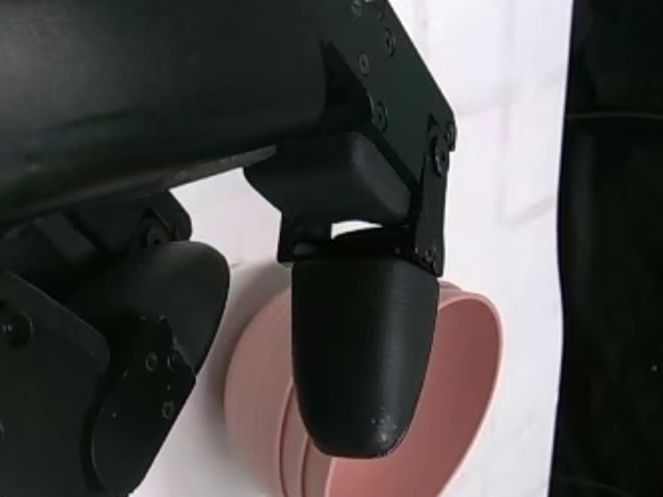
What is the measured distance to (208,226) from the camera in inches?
12.61

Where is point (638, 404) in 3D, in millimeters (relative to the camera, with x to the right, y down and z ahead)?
(372, 189, 940)

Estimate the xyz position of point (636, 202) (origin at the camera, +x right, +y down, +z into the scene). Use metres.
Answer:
(0.337, -0.050, 0.881)

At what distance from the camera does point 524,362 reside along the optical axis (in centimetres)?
60.3

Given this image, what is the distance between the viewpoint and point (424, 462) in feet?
1.216

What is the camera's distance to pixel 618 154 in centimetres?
87.9

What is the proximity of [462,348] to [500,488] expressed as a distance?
1.005 feet

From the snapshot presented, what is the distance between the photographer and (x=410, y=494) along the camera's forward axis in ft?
1.184

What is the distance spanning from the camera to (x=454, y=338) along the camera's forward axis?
36.1 cm

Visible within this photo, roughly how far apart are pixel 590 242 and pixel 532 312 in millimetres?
369

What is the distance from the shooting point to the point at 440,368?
0.372m

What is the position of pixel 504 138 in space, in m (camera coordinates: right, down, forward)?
(0.107, -0.067, 0.498)

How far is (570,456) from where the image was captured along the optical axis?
1015 millimetres

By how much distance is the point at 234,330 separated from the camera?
0.343 meters

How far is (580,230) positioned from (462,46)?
1.779 feet
